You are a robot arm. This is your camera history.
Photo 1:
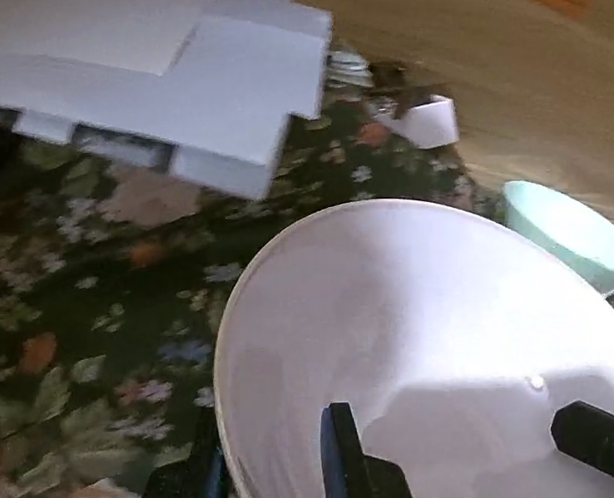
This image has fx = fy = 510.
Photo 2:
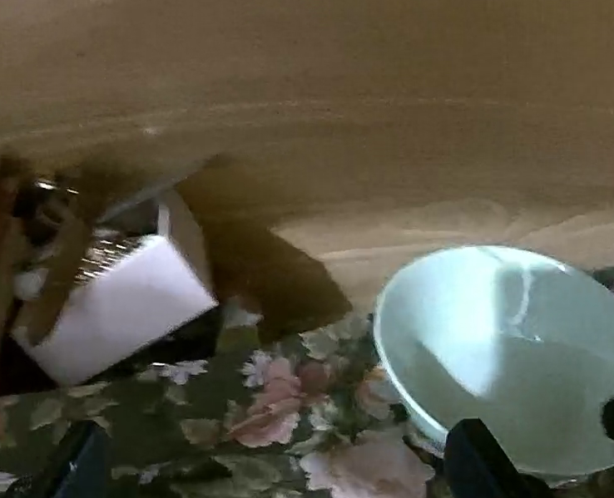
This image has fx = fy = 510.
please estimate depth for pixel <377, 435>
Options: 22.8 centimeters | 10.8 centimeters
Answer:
22.8 centimeters
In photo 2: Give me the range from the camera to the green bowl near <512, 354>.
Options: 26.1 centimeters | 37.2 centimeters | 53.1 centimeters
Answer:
26.1 centimeters
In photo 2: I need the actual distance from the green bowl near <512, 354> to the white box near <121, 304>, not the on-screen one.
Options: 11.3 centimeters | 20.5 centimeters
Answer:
20.5 centimeters
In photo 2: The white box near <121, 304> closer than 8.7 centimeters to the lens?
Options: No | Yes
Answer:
No
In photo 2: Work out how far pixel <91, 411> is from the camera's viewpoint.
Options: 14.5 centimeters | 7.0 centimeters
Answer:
14.5 centimeters
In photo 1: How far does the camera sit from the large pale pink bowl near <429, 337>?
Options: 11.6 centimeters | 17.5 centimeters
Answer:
17.5 centimeters
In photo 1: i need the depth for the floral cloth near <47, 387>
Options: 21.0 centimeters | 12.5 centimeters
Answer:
21.0 centimeters
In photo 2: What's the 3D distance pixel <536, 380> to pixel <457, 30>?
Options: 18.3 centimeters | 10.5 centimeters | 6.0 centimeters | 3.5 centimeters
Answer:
18.3 centimeters
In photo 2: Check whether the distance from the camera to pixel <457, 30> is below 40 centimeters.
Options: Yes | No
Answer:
Yes
